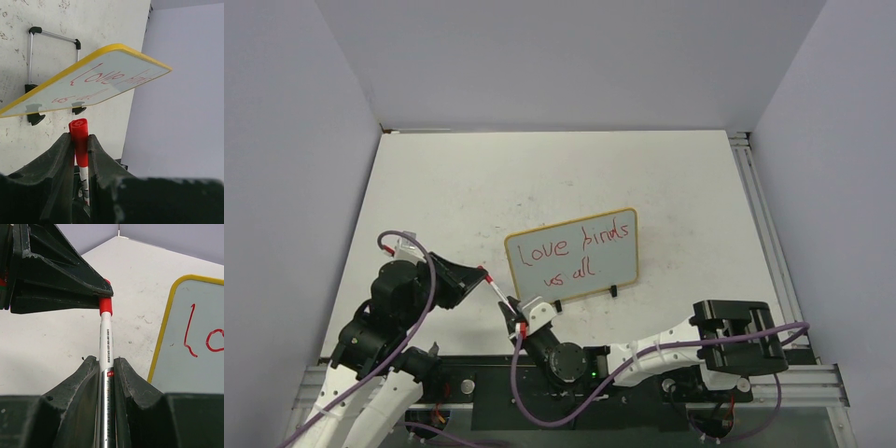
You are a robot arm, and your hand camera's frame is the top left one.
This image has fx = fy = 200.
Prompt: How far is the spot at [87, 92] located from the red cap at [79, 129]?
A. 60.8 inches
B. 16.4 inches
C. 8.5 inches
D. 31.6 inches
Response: C

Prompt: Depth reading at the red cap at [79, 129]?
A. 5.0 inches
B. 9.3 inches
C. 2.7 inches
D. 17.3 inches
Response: A

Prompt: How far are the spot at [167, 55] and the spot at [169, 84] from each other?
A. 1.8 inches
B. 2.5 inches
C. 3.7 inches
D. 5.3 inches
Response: D

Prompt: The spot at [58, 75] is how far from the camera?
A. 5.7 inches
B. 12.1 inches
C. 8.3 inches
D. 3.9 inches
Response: C

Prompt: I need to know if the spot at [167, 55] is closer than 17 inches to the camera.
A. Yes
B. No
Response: B

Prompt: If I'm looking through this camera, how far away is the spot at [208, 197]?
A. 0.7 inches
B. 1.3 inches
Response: B

